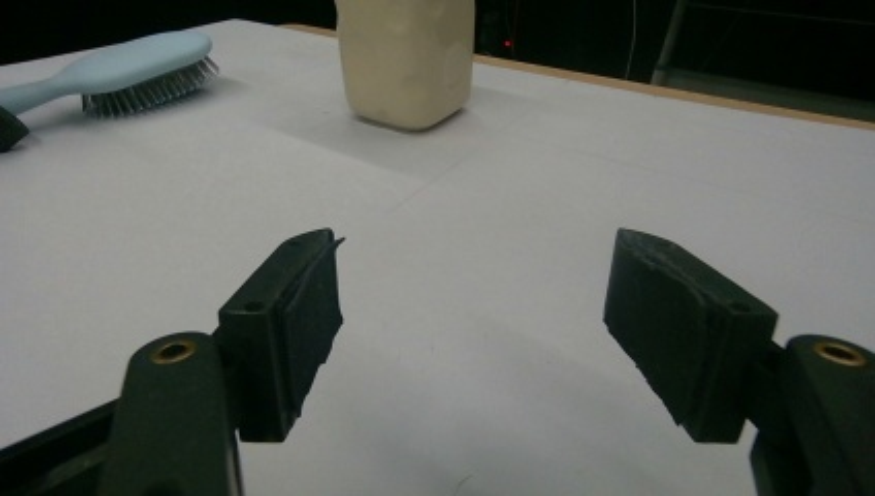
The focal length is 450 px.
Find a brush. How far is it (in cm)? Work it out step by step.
Pixel: (137, 75)
Edge pixels: (94, 52), (111, 116)
Apparent size = √((111 - 94)² + (116 - 52)²) = 66 px
True size ≈ 5.3 cm
Distance from the camera = focal length · true size / apparent size = 450 · 5.3 / 66 = 36.1 cm
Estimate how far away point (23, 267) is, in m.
0.208
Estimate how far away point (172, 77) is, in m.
0.377
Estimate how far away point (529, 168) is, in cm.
28.8
